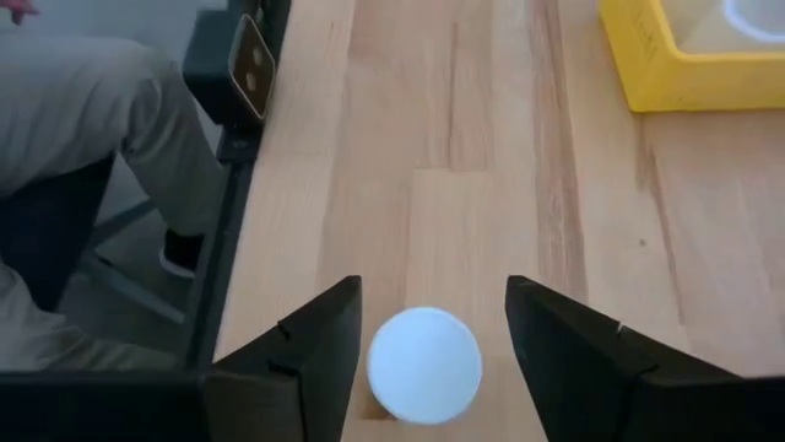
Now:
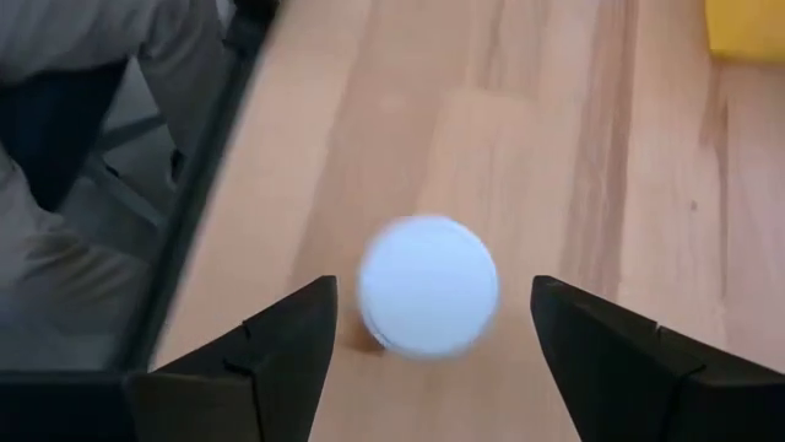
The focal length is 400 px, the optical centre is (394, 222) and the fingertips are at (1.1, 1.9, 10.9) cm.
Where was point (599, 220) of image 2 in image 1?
[564, 268]
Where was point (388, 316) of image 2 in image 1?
[391, 394]
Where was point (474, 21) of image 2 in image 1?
[431, 112]
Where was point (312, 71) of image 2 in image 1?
[301, 172]
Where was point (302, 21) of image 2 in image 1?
[288, 130]
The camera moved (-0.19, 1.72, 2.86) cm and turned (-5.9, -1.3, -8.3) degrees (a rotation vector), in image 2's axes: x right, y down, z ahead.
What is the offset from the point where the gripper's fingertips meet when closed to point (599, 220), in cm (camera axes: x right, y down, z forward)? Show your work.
Match in image 1: (564, 268)
Lens distortion: small
Corrected for the turn = (564, 268) rotated by (5.9, 1.3, 8.3) degrees = (568, 252)
Parallax in y = 252 - 220 = 32 px
Pixels from centre = 252 - 222 = 30 px
Depth = (focal length * move down - pixels from centre * move ahead) / parallax = (400 * 1.72 - 30 * 2.86) / 32 = (688 - 85.8) / 32 = 602.2 / 32 = 18.8 cm
Right of the camera = (x - centre x) * depth / focal length = (599 - 394) * 18.8 / 400 = 9.6 cm
Down from the camera = (y - centre y) * depth / focal length = (220 - 222) * 18.8 / 400 = -0.1 cm
From the fingertips = (right, down, depth) - fingertips = (9.6, -0.1, 18.8) - (1.1, 1.9, 10.9) = (8.5, -2.0, 7.9) cm
Between the fingers? no
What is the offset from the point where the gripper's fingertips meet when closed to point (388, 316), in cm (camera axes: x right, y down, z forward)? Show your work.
Match in image 1: (391, 394)
Lens distortion: small, but the point shifts too little to triangulate reliably
Estimated depth: about 10.2 cm
Right of the camera = (x - centre x) * depth / focal length = (388 - 394) * 10.2 / 400 = -0.2 cm
Down from the camera = (y - centre y) * depth / focal length = (316 - 222) * 10.2 / 400 = 2.4 cm
From the fingertips = (right, down, depth) - fingertips = (-0.2, 2.4, 10.2) - (1.1, 1.9, 10.9) = (-1.3, 0.5, -0.7) cm
Between the fingers? yes
